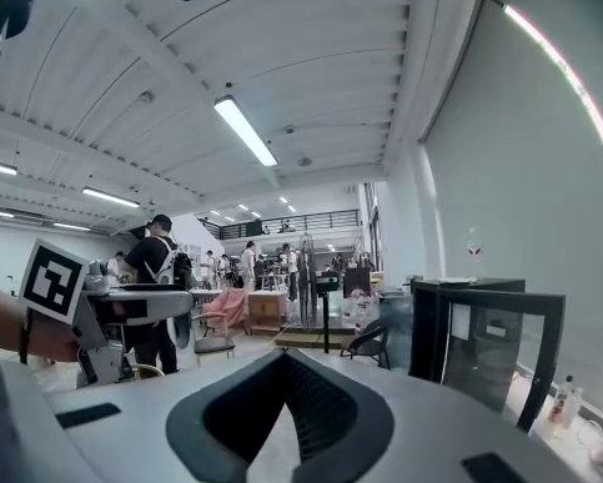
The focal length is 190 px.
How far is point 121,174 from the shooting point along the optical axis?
249.3 cm

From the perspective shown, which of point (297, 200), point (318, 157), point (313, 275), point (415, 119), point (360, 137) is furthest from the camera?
point (297, 200)

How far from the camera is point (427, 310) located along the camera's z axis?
84.3 cm

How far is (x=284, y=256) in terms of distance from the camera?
443.3cm

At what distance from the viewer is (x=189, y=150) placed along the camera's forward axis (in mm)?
2451

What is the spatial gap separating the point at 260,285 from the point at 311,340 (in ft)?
6.750

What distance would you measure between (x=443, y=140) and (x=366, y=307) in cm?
228.7

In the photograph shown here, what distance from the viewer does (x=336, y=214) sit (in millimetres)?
4898

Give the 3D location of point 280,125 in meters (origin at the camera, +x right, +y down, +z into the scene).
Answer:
(-0.253, -1.506, 2.248)

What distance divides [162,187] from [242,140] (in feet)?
8.678

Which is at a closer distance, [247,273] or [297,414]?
[297,414]

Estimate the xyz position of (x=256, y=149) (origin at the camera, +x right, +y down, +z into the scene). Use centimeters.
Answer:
(-52.0, -111.1, 211.2)

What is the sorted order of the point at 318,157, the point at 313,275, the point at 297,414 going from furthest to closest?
the point at 318,157, the point at 313,275, the point at 297,414

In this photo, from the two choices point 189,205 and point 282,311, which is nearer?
point 282,311

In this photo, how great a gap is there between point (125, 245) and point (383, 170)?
7.023 metres

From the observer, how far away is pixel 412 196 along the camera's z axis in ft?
7.162

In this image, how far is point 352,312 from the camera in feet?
9.032

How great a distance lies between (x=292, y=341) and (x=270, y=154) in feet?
8.707

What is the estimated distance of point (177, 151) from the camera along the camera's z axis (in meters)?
2.411

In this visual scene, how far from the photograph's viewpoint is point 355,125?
7.567 feet

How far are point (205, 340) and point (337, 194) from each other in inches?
172.89

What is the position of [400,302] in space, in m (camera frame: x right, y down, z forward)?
(1.094, 0.653, 1.892)

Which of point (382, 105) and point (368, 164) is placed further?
point (368, 164)
